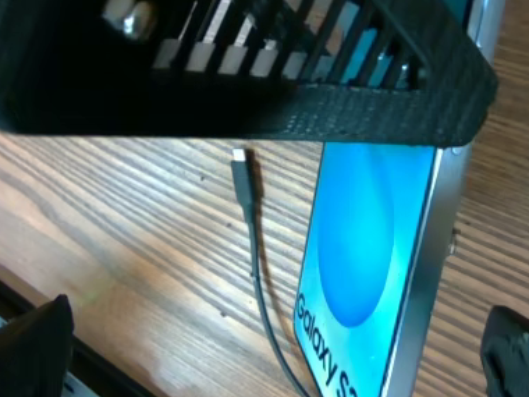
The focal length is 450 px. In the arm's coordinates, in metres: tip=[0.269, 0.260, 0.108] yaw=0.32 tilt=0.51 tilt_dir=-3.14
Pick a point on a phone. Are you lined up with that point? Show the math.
Phone: pixel (383, 183)
Where the gripper would land: (335, 258)
Gap right in the picture ≈ 0.014 m
Gap up in the picture ≈ 0.026 m
Picture right, in the arm's axes = (cos(yaw), sin(yaw)) = (cos(0.32), sin(0.32)) = (0.949, 0.315)
Picture up, in the arm's axes = (-sin(yaw), cos(yaw)) = (-0.315, 0.949)
Move = gap right × picture right + gap up × picture up = 0.014 × (0.949, 0.315) + 0.026 × (-0.315, 0.949) = (0.005, 0.029) m
Goal = tip + move = (0.269, 0.260) + (0.005, 0.029) = (0.274, 0.289) m
Distance to move = √(0.005² + 0.029²) = 0.029 m
Lined up (within 0.02 m)? 0.029 ≥ 0.02, so no
